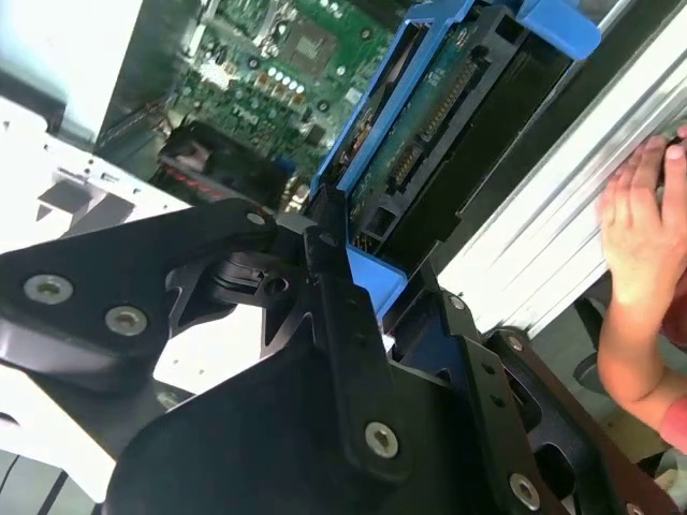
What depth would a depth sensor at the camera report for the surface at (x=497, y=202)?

Roughly 296 mm.

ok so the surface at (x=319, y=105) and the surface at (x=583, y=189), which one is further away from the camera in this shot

Looks like the surface at (x=583, y=189).

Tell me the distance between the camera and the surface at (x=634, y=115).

440 mm from the camera.

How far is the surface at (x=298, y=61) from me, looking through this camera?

Around 390 mm.

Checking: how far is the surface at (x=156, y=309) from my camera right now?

The depth is 71 mm.

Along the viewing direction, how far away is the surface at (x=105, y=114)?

The surface at (x=105, y=114) sits about 280 mm away.

